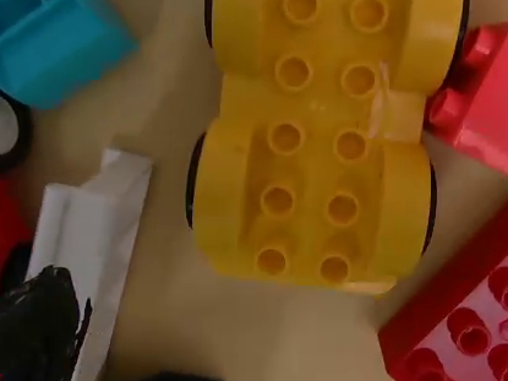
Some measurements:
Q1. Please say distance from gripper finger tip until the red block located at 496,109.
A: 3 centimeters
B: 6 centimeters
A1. B

